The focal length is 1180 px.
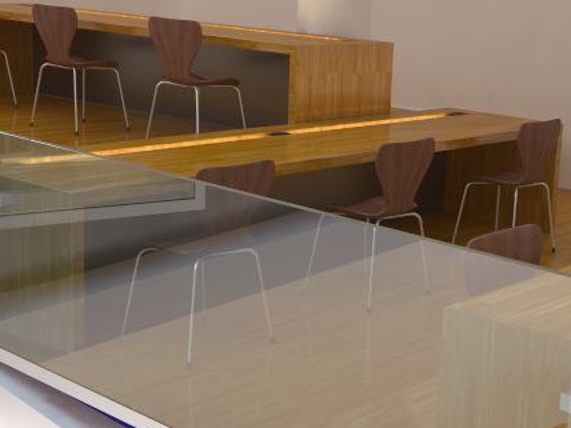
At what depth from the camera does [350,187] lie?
6204mm

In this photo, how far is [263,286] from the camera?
3.22m

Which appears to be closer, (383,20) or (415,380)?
(415,380)

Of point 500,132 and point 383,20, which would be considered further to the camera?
point 383,20

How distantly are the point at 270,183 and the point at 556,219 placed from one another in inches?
117

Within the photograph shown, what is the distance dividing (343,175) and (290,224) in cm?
306

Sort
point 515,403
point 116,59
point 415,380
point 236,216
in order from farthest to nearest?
point 116,59 > point 236,216 > point 415,380 > point 515,403

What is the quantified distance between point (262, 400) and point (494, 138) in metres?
2.90

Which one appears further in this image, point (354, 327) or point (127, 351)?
point (127, 351)

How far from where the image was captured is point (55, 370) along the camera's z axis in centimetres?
406

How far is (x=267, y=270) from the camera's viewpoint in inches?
126

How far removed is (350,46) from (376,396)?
342cm

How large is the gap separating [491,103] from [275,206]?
519cm

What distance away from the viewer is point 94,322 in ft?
12.6

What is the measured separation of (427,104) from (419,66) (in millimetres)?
282

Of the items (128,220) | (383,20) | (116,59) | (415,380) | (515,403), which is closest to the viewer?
(515,403)

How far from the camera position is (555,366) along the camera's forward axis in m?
2.52

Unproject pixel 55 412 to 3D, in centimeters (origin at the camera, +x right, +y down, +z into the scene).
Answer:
(-77, 67, 409)

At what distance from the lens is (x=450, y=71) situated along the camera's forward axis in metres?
8.27

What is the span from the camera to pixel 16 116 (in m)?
7.36

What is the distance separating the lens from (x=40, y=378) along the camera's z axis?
4.14m

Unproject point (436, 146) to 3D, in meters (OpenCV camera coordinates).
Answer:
(0.70, -0.32, 5.47)

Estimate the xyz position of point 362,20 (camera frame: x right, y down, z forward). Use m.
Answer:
(0.44, -1.11, 6.79)
